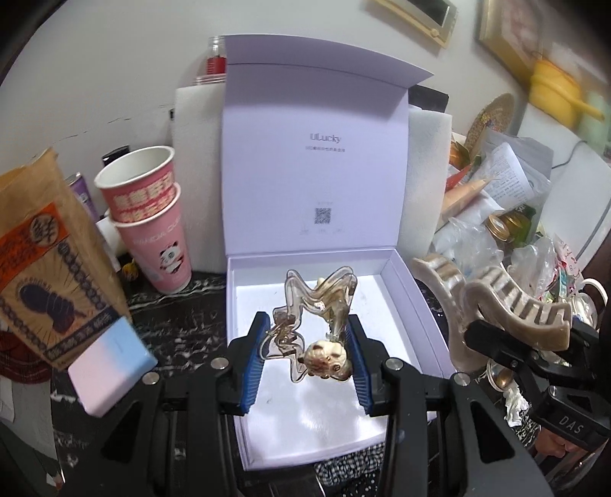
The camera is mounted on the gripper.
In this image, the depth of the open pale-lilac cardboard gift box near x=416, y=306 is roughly 0.267 metres.
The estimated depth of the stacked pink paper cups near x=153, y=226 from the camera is 0.194 metres.
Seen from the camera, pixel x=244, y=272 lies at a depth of 0.285 metres.
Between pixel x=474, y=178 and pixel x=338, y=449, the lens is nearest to pixel x=338, y=449.
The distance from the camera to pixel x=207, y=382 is 0.067 metres.
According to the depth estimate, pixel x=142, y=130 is 0.312 metres from the camera.
